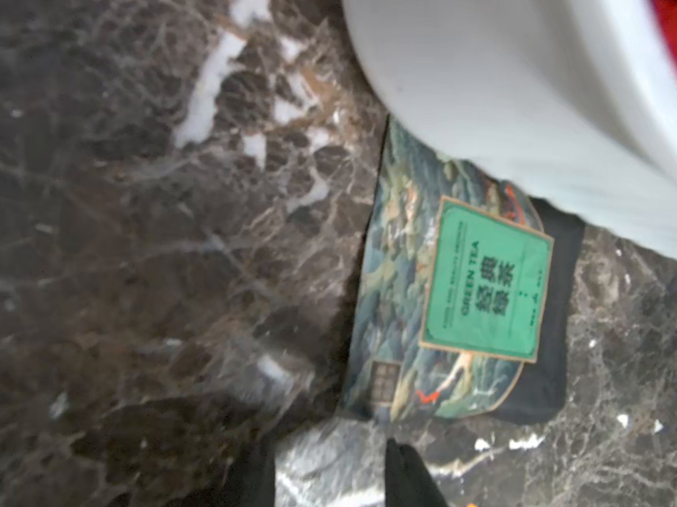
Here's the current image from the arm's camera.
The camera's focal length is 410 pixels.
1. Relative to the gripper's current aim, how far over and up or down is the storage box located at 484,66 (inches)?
Right by 0.9 in, up by 3.2 in
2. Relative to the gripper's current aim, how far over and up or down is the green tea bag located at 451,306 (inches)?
Right by 1.3 in, up by 0.8 in
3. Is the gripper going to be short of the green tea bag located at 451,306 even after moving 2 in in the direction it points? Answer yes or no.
No
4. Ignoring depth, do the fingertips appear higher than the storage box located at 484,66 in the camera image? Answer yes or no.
No
